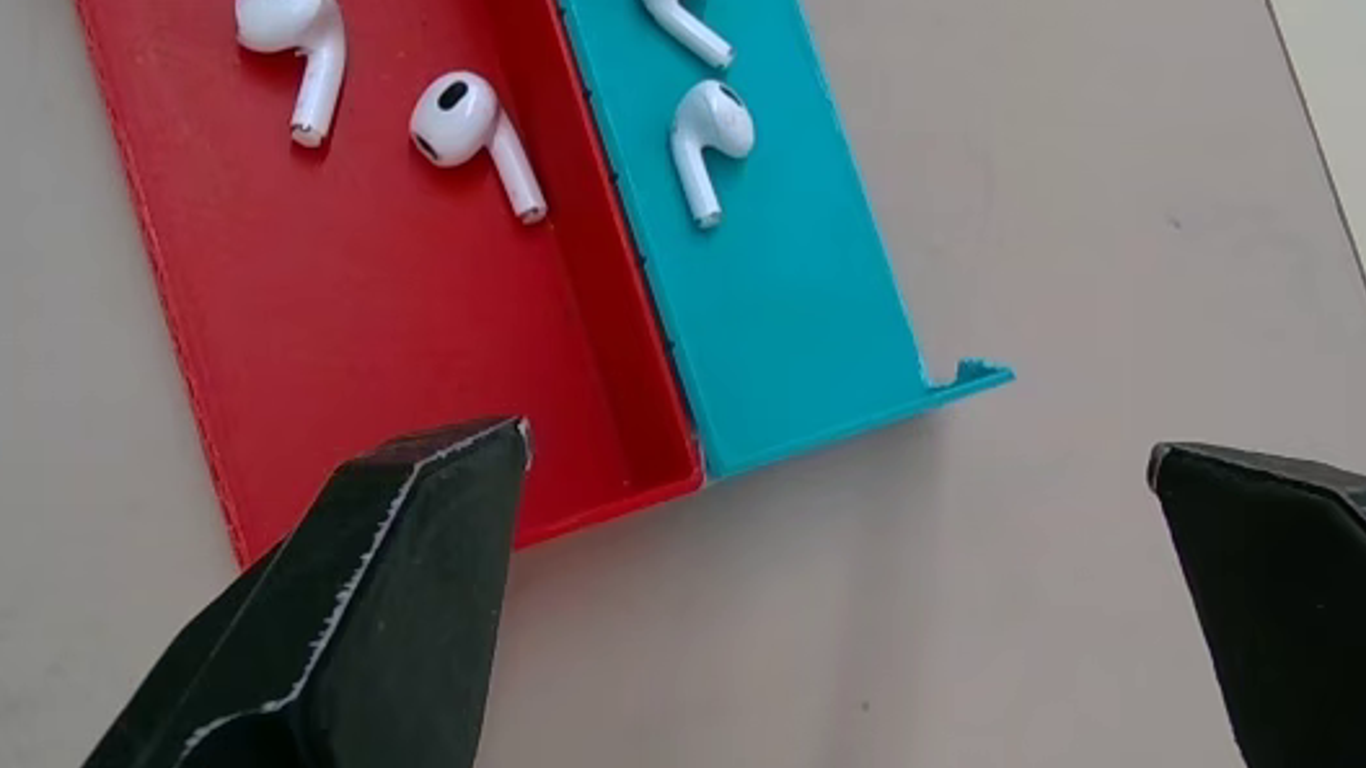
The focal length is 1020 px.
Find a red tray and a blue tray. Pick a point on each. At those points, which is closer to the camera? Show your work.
Red tray: at (197, 371), depth ≈ 17.2 cm
Blue tray: at (842, 334), depth ≈ 23.2 cm
Compare the depths: 17.2 < 23.2
Closer to the camera: red tray
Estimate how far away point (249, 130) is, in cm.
18.4
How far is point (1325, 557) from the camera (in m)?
0.075
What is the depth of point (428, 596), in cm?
7.5
